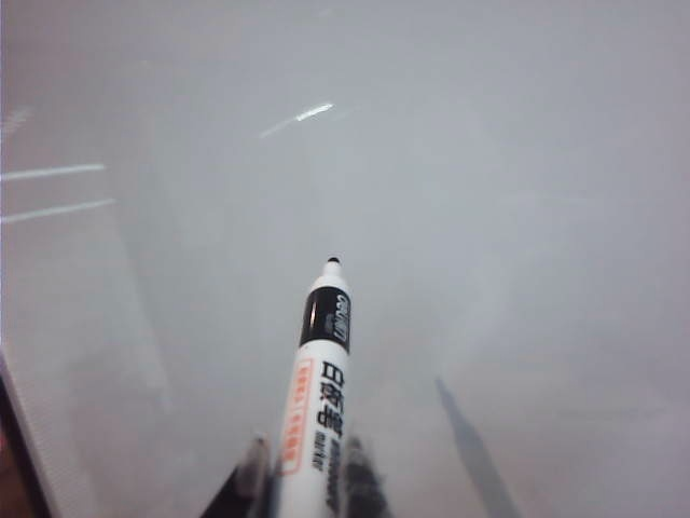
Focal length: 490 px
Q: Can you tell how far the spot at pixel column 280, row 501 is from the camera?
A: About 7.9 centimeters.
